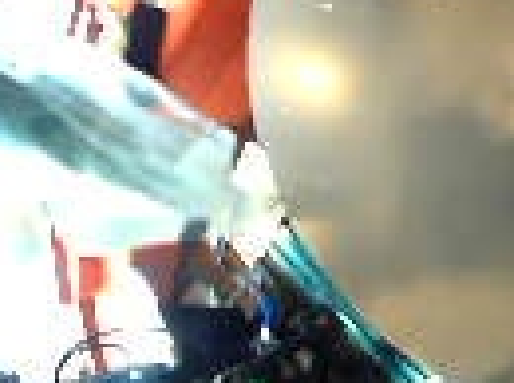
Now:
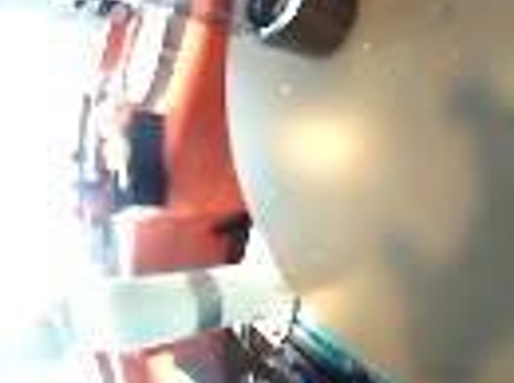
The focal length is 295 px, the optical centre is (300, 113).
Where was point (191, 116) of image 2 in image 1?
[196, 20]
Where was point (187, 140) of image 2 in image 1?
[187, 43]
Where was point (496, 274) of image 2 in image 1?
[501, 240]
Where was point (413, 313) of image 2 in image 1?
[408, 260]
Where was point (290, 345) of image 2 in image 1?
[262, 265]
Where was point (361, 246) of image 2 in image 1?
[372, 183]
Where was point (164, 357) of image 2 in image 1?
[121, 254]
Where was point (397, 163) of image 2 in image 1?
[432, 111]
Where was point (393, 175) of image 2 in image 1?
[425, 121]
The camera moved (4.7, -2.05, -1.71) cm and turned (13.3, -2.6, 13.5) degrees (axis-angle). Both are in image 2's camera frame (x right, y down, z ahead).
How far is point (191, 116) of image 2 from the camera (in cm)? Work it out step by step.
Same point in image 1: (196, 20)
Lens distortion: too large to triangulate
Depth by eye ~ 98.9 cm
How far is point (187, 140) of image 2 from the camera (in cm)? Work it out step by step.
Same point in image 1: (187, 43)
Lens distortion: too large to triangulate
Depth by eye ~ 101.0 cm
